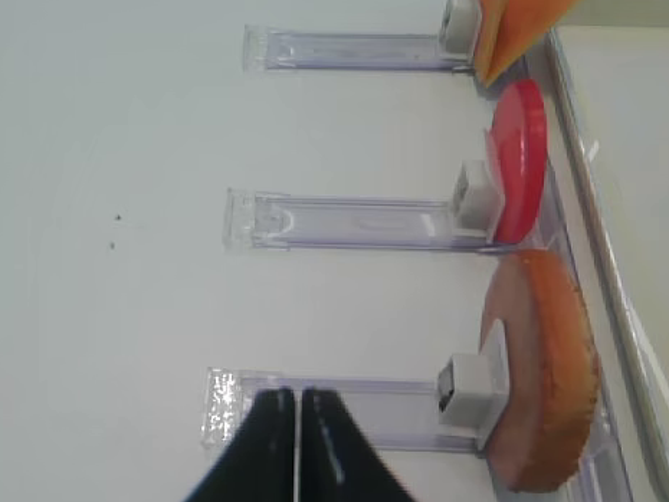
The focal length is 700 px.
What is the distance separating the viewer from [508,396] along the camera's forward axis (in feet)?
0.90

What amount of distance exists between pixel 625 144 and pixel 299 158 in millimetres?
187

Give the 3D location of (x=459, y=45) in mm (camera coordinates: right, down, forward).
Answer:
(79, -130, 454)

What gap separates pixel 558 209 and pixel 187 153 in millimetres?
213

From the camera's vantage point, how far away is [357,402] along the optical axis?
0.32m

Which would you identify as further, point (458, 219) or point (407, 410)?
point (458, 219)

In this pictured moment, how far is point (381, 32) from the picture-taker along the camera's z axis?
0.49 m

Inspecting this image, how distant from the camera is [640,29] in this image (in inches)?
19.13

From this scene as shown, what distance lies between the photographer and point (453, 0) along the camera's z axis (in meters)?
0.45

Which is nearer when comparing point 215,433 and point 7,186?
point 215,433

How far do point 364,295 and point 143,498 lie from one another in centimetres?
14.3

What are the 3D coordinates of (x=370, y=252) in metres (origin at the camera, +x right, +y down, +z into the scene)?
(0.019, 0.001, 0.378)

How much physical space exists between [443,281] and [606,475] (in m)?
0.12

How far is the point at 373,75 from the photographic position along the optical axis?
463 millimetres

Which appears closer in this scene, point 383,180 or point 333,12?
point 383,180

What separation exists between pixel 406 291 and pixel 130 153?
0.19 meters

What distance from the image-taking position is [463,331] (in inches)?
13.74

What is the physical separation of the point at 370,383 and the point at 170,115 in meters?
0.22

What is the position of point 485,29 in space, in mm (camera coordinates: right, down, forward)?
(89, -131, 424)

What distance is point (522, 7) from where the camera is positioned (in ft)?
1.31

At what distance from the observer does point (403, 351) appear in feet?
1.12

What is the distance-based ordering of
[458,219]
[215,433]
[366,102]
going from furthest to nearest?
[366,102]
[458,219]
[215,433]

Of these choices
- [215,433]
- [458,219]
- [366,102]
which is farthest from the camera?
[366,102]
